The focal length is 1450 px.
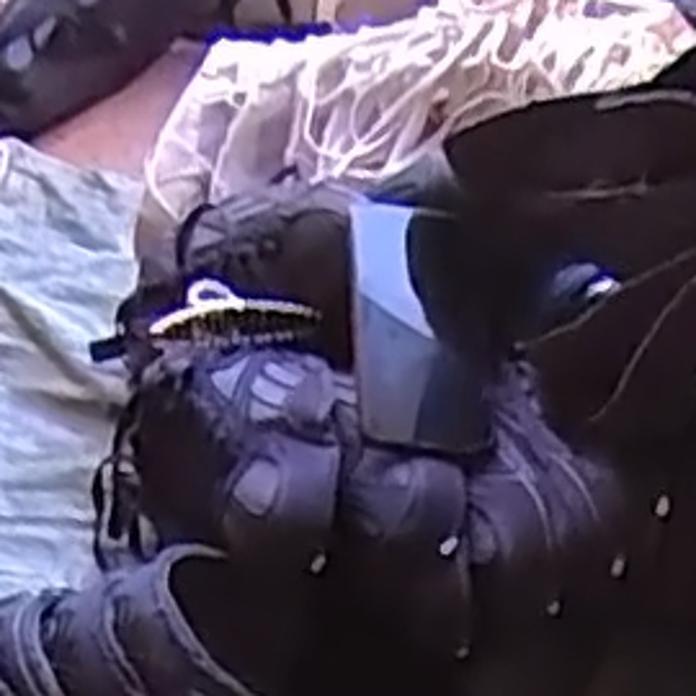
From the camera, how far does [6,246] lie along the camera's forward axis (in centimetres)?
116.9

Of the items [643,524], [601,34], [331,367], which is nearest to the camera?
[643,524]

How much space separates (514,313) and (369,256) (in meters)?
0.099

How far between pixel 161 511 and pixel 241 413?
0.302 feet

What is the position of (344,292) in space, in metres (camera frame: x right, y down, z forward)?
(-0.002, -0.034, 0.923)

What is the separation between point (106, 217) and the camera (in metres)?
1.204

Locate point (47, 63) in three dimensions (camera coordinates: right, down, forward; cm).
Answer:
(-25.6, -24.3, 130.3)

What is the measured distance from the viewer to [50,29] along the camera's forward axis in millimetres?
1289

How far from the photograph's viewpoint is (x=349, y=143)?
1102mm

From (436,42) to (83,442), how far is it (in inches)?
15.57

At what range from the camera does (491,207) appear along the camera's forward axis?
0.880 m

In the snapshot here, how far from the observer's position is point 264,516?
0.815m

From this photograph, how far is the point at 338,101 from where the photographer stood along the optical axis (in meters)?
1.124

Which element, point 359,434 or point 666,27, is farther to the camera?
point 666,27

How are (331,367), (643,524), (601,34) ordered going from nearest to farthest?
1. (643,524)
2. (331,367)
3. (601,34)

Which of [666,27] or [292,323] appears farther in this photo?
[666,27]

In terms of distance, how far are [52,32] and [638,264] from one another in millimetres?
668

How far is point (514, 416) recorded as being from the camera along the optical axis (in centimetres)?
85.9

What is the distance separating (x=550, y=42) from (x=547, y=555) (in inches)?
18.25

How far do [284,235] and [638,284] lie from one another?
0.249 meters

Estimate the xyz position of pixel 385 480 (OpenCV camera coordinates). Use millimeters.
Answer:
(21, 74, 811)

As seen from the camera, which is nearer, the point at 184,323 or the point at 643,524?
the point at 643,524

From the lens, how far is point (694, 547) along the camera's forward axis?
0.766 m
